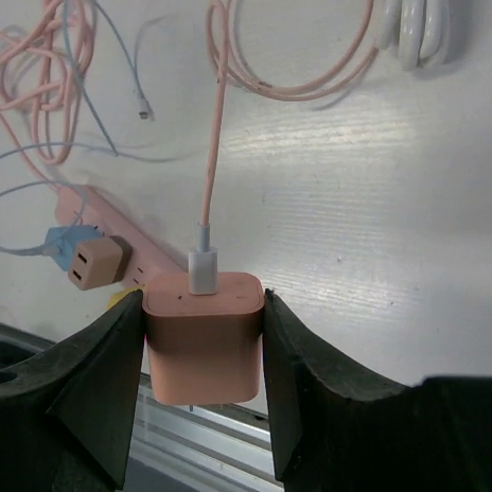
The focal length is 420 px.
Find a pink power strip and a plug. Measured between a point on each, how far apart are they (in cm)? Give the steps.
Pink power strip: pixel (150, 260), depth ≈ 37.1 cm
Plug: pixel (100, 262), depth ≈ 35.2 cm
Gap across the image ≈ 3.9 cm
Depth gap = 37.1 - 35.2 = 1.9 cm
Distance = √(gap across the image² + depth gap²) = √(3.9² + 1.9²) = 4.3 cm
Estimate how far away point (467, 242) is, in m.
0.247
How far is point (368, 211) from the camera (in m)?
0.279
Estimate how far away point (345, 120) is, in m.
0.281
